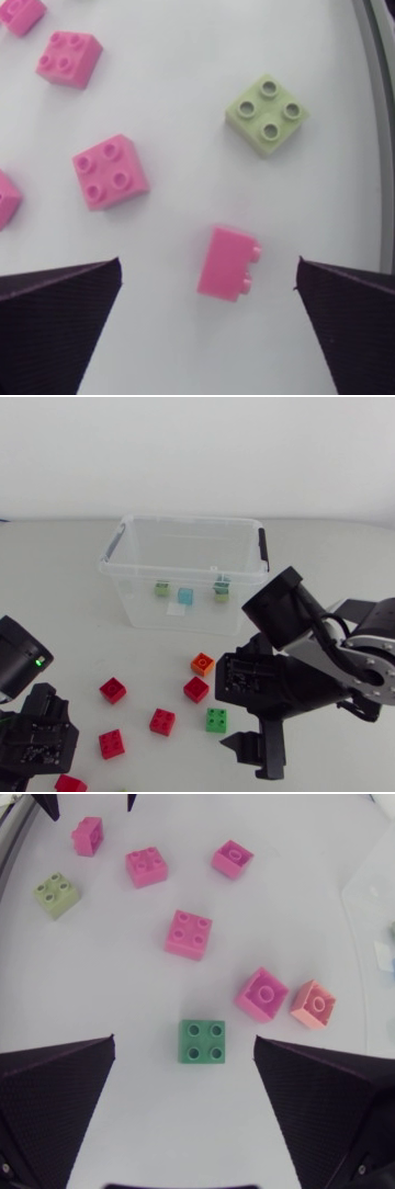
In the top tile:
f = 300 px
How big is the red brick located at 230,261 along its longest side?
a: 5.7 cm
b: 3.2 cm
b: 3.2 cm

Width of the red brick located at 230,261 please.
a: 4.0 cm
b: 2.1 cm
c: 7.6 cm
b: 2.1 cm

At what distance from the camera does the red brick located at 230,261 appear?
a: 12.9 cm
b: 8.4 cm
a: 12.9 cm

